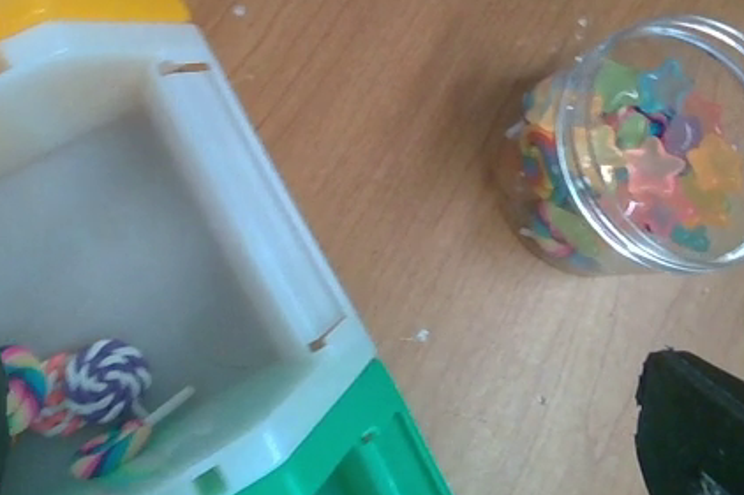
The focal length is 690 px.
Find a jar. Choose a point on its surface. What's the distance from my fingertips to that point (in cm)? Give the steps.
Where the fingertips would meet: pixel (324, 396), depth ≈ 9.5 cm
Jar: pixel (653, 157), depth ≈ 23.0 cm
Ahead = object depth - fingertip depth = 23.0 - 9.5 = 13.5 cm
Right of the fingertips ≈ 11.1 cm
Down from the fingertips ≈ -3.1 cm
Straight-line distance = √(ahead² + right² + down²) = √(13.5² + 11.1² + (-3.1)²) = 17.8 cm
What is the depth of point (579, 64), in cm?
22.5
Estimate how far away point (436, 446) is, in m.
0.241
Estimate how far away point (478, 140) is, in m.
0.267
